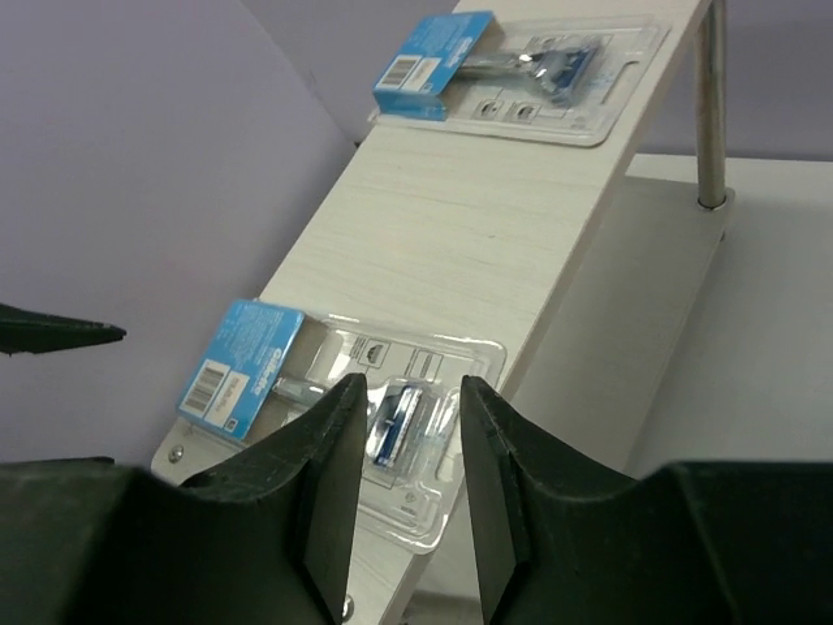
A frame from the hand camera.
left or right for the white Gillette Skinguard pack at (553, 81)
right
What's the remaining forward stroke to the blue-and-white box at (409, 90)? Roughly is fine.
27 centimetres
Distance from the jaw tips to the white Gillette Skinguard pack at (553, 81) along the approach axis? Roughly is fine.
23 centimetres
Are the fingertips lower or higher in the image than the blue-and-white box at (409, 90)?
lower
